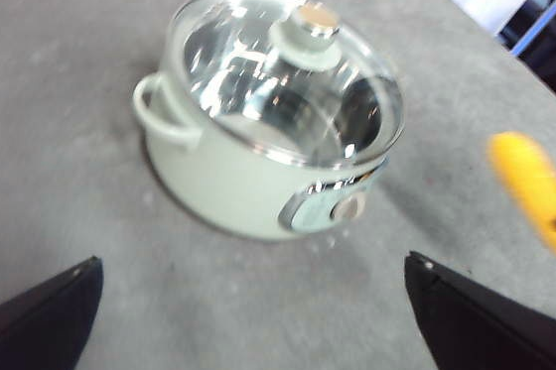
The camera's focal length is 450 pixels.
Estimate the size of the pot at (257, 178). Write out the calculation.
Real size ≈ 22.3 cm
Edges: (208, 223), (325, 7)
Size in pixels = √((325 - 208)² + (223 - 7)²) = 246 px
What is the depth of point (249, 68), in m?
0.509
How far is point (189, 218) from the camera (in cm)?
45.6
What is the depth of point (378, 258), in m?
0.500
